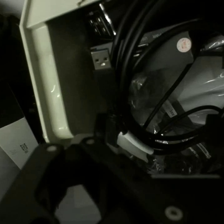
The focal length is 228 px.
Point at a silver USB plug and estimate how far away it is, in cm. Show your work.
Location: (101, 59)
Edges: (99, 49), (102, 69)
Apparent size = √((102 − 99)² + (69 − 49)²) = 20 px
Physical size ≈ 1.5 cm
Distance = focal length × physical size / apparent size = 228 × 1.5 / 20 = 17.1 cm
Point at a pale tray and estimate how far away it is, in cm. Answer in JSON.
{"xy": [49, 84], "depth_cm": 17.6}
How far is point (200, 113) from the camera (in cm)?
27.8
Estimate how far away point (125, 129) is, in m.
0.199
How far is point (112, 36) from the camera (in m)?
0.192
